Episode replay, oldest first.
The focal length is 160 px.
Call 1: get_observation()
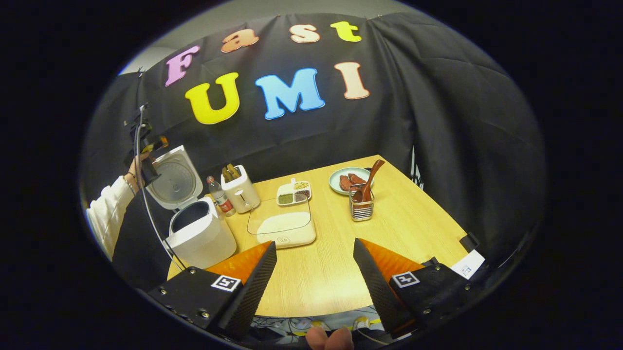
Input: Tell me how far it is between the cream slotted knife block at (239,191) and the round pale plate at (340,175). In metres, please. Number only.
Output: 0.457
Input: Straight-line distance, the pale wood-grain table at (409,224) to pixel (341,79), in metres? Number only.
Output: 0.884
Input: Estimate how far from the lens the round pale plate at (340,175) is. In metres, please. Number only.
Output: 0.731
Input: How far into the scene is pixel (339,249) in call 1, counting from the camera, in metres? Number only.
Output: 0.415
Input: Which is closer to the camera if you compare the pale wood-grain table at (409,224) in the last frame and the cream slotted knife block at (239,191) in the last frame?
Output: pale wood-grain table
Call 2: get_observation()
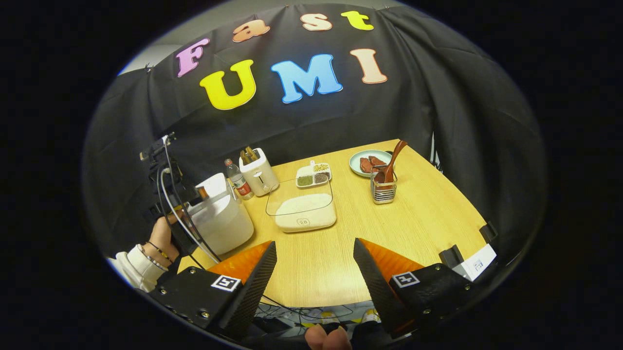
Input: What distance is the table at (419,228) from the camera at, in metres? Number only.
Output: 0.342
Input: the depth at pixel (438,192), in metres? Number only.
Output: 0.412
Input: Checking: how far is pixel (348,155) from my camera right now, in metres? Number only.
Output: 0.780
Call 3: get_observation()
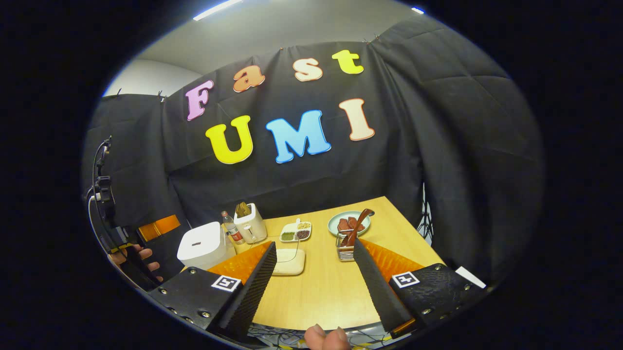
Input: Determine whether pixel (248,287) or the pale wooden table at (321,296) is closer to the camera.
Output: pixel (248,287)
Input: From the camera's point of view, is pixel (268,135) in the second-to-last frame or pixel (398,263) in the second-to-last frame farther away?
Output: pixel (268,135) in the second-to-last frame
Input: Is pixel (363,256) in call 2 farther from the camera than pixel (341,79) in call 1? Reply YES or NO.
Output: NO
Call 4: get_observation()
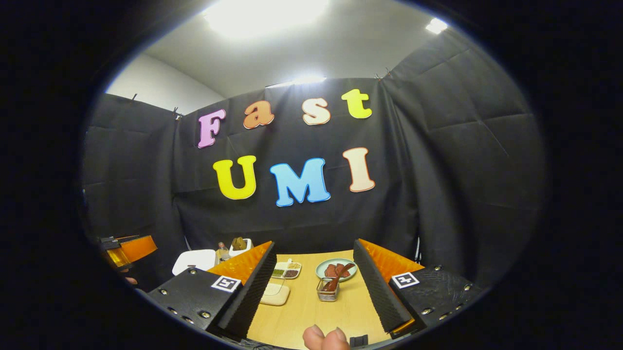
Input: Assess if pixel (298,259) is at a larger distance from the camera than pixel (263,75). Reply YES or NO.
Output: NO
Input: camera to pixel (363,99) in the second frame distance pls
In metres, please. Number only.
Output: 0.758
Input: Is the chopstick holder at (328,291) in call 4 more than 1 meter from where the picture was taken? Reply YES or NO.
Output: NO
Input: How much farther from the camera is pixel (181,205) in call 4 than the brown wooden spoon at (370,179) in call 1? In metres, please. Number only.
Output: 0.419
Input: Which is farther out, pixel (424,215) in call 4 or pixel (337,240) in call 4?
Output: pixel (337,240) in call 4
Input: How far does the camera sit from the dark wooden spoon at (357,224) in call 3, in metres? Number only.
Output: 0.482
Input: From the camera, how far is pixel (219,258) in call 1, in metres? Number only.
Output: 0.377
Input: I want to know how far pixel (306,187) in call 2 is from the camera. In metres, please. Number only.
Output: 0.639
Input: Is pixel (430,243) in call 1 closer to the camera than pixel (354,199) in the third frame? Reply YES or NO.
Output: YES
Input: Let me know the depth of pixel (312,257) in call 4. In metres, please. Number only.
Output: 0.792
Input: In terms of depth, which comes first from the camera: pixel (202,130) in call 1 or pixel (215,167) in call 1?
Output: pixel (202,130) in call 1
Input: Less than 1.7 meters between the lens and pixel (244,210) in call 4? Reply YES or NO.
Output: YES
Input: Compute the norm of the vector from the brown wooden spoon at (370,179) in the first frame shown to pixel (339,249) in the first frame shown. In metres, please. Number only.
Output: 0.265
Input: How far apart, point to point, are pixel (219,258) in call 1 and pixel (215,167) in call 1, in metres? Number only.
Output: 0.630
